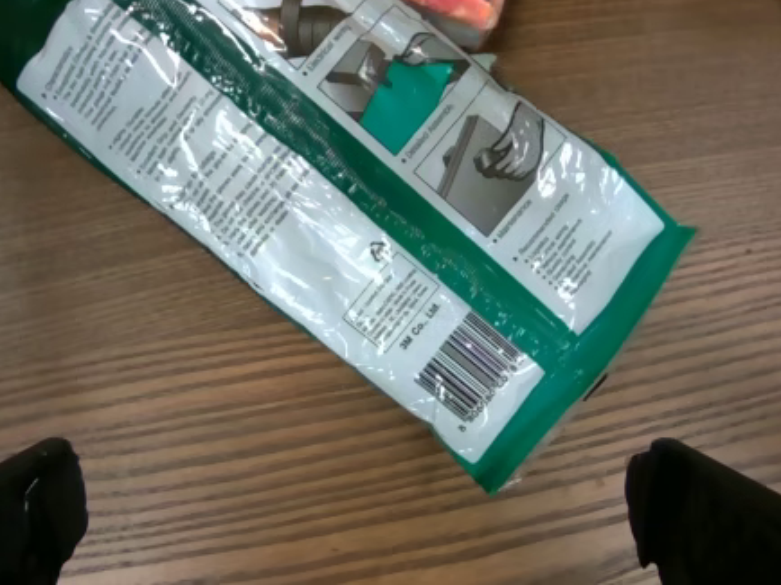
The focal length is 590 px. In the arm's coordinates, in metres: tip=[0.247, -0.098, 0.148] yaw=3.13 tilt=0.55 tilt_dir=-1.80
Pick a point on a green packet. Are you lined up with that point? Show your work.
Green packet: pixel (454, 240)
Where the gripper would land: (313, 367)
Error right in the image: about 0.051 m
Error up in the image: about 0.053 m
Image right, in the arm's axes = (cos(yaw), sin(yaw)) = (cos(3.13), sin(3.13)) = (-1.000, 0.012)
Image up, in the arm's axes = (-sin(yaw), cos(yaw)) = (-0.012, -1.000)
Move = error right * image right + error up * image up = 0.051 * (-1.000, 0.012) + 0.053 * (-0.012, -1.000) = (-0.052, -0.052) m
Target = tip + move = (0.247, -0.098) + (-0.052, -0.052) = (0.195, -0.150) m
Length of the move = sqrt((-0.052)^2 + (-0.052)^2) = 0.074 m
Lined up (within 0.02 m)? 0.074 >= 0.02, so no
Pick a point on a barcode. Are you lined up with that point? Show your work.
Barcode: pixel (468, 369)
Where the gripper would land: (313, 367)
Error right in the image: about 0.060 m
Error up in the image: about 0.002 m
Image right, in the arm's axes = (cos(yaw), sin(yaw)) = (cos(3.13), sin(3.13)) = (-1.000, 0.012)
Image up, in the arm's axes = (-sin(yaw), cos(yaw)) = (-0.012, -1.000)
Move = error right * image right + error up * image up = 0.060 * (-1.000, 0.012) + 0.002 * (-0.012, -1.000) = (-0.060, -0.001) m
Target = tip + move = (0.247, -0.098) + (-0.060, -0.001) = (0.187, -0.099) m
Length of the move = sqrt((-0.060)^2 + (-0.001)^2) = 0.060 m
Lined up (within 0.02 m)? 0.060 >= 0.02, so no
